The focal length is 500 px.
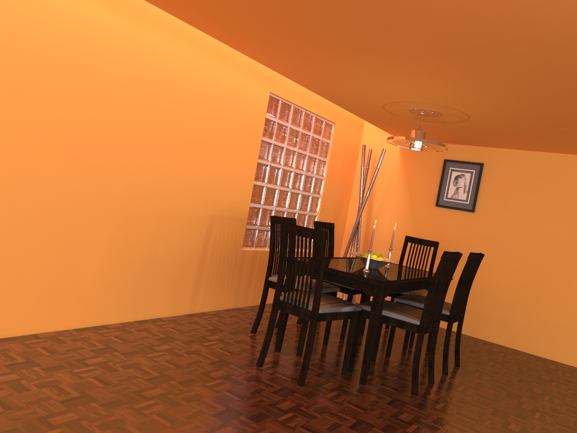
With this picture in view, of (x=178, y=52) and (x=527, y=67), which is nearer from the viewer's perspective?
(x=527, y=67)

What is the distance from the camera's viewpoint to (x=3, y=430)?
1665 mm

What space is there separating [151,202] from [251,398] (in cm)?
140

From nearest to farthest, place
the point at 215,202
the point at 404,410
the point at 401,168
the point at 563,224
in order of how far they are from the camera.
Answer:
1. the point at 404,410
2. the point at 215,202
3. the point at 563,224
4. the point at 401,168

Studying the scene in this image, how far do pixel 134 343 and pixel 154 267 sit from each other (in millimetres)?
595

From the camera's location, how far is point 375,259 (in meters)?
3.21

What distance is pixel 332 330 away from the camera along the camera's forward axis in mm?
3827

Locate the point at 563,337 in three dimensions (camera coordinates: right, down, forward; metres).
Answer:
(2.27, 1.00, 4.12)

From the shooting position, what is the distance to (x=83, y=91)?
102 inches

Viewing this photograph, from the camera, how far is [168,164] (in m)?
3.15

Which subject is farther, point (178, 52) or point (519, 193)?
point (519, 193)

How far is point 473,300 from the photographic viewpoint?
453cm

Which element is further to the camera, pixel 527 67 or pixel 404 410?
pixel 404 410

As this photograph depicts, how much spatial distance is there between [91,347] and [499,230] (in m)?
3.49

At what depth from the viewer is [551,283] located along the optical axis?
4193 millimetres

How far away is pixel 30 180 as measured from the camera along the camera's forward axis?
2.45 metres

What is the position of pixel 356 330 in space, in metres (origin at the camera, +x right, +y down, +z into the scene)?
(0.40, 0.66, 2.91)

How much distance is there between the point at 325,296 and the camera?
9.36 ft

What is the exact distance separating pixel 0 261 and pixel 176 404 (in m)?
1.12

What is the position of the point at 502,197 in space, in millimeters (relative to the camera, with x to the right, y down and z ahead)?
(1912, -173, 4456)

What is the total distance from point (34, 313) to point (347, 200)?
132 inches

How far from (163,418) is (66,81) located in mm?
1694

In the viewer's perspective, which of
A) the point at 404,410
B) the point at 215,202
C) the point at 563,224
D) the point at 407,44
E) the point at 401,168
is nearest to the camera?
the point at 407,44
